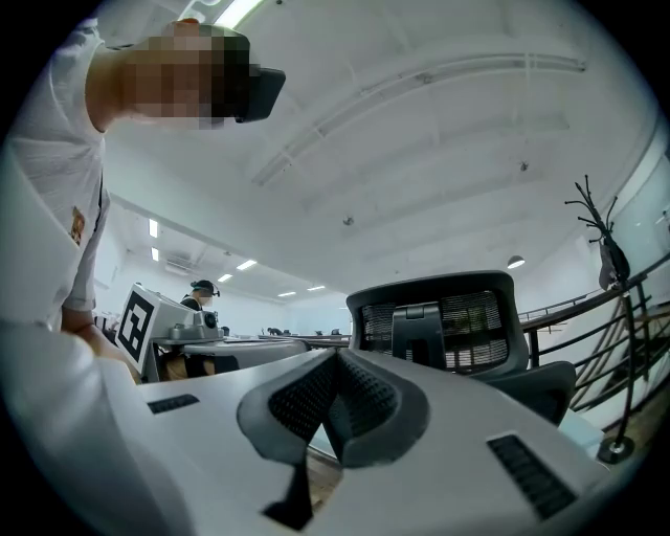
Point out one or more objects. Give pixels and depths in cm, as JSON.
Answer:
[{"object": "office chair", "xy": [462, 326], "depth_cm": 18.6}]

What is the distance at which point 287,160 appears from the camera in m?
2.586

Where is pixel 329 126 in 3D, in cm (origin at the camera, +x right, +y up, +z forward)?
(-11.5, 226.2, 201.2)

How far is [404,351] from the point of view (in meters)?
0.178

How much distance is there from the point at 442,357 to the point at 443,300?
0.254ft

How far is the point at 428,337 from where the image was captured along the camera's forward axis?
16.8cm

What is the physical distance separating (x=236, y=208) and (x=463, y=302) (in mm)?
3475

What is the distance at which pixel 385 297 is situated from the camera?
24.1cm

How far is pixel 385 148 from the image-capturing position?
2583mm

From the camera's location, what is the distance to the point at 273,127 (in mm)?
1961

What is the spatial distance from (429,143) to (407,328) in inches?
149.38

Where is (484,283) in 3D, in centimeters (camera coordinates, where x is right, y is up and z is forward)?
(20.2, -2.0, 17.0)

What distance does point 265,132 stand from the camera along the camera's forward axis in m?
2.023

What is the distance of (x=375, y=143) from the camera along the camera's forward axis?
99.10 inches
